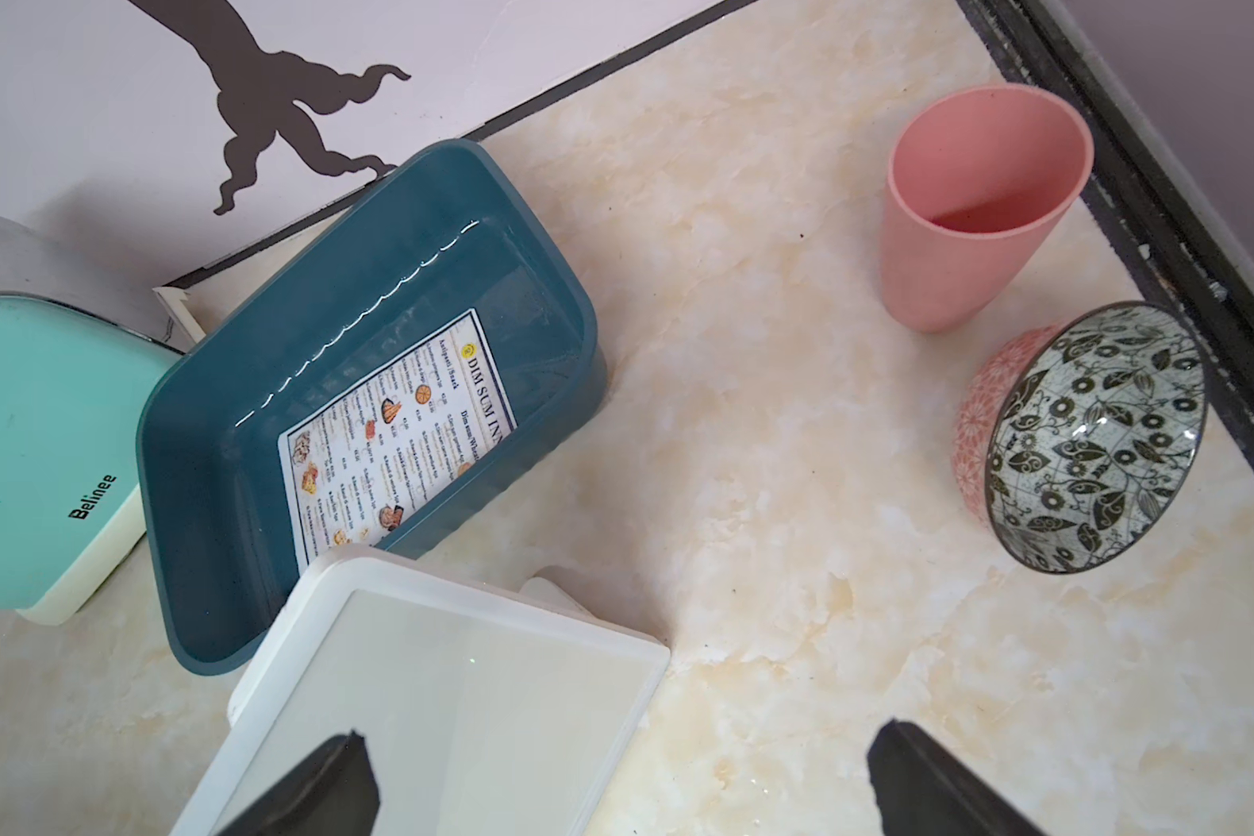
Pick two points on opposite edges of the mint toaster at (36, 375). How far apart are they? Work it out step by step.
Physical span ≈ 30.1 cm
Opposite edges: (36, 234), (36, 621)
Apparent span = 621 - 234 = 387 px
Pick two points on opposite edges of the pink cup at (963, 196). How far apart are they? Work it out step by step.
Physical span ≈ 7.9 cm
Opposite edges: (896, 144), (1033, 251)
Apparent span = sqrt((1033 - 896)^2 + (251 - 144)^2) = 174 px
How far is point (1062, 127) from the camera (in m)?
0.236
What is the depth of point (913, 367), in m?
0.328
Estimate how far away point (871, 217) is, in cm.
36.3
